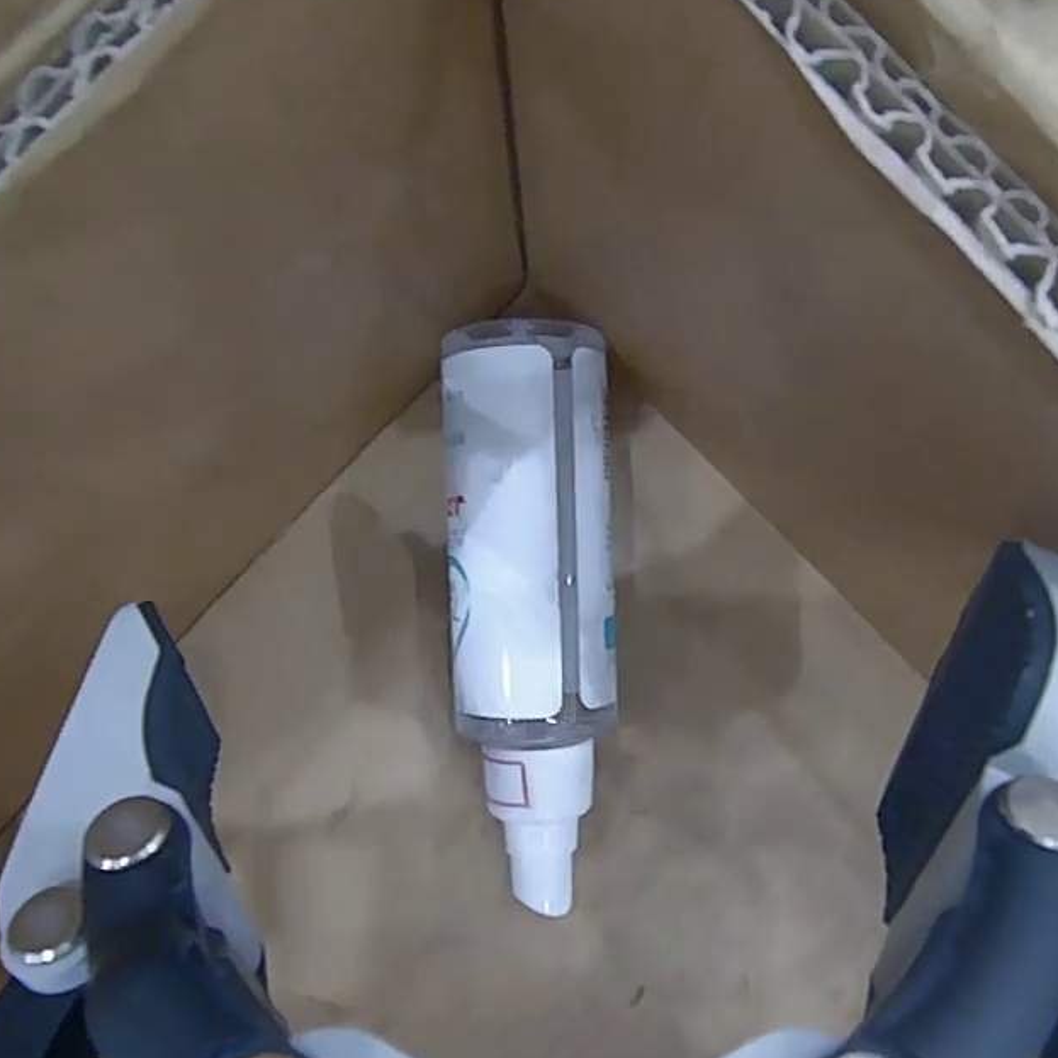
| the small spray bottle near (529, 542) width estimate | 37 millimetres. |
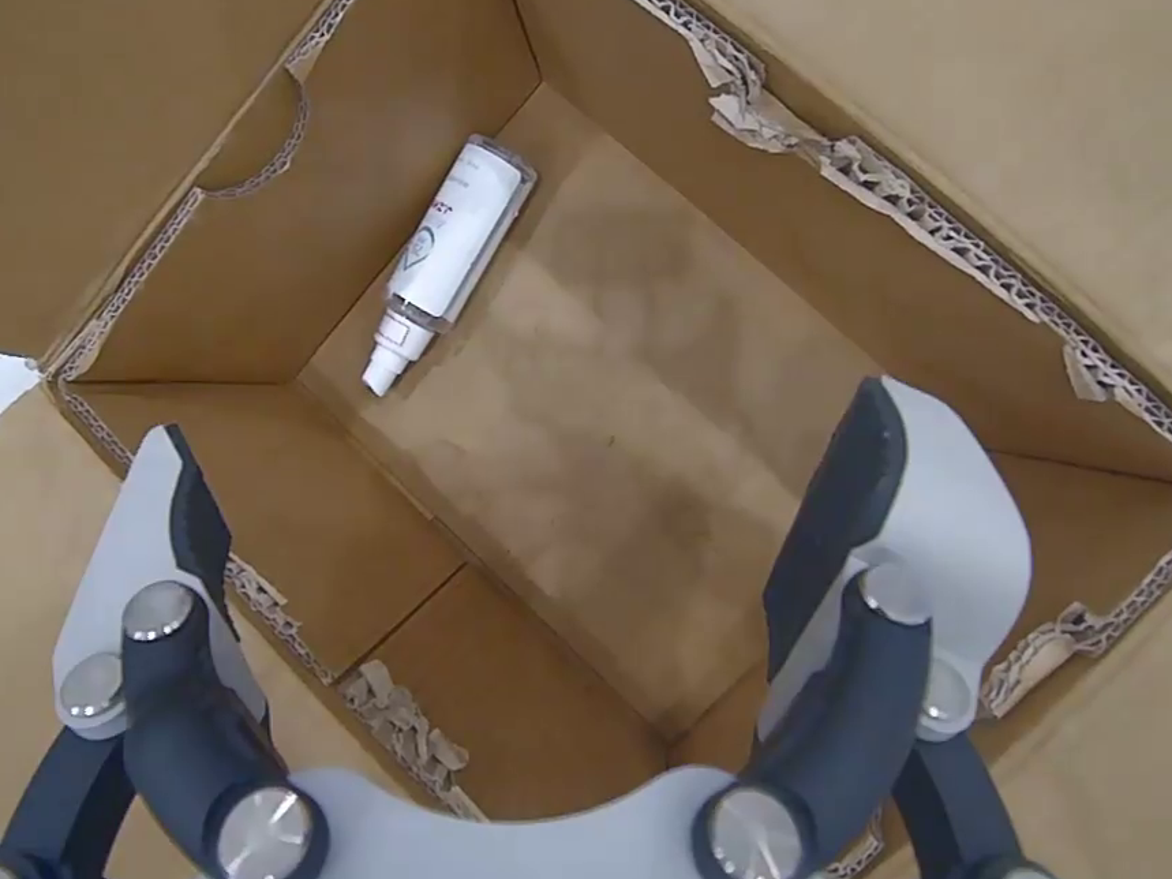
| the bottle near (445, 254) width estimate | 40 millimetres. |
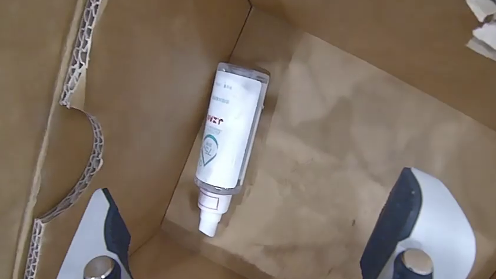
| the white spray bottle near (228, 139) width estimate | 38 millimetres. |
